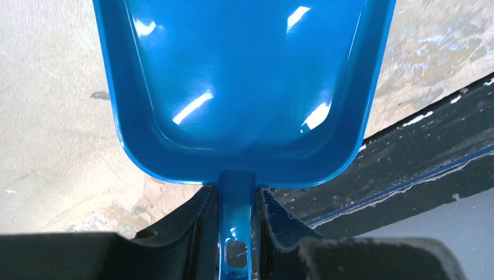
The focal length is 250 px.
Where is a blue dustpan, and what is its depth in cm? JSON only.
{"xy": [244, 87], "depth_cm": 13.0}
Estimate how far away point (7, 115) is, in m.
0.162
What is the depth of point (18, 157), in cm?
18.7
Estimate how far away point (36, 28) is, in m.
0.127
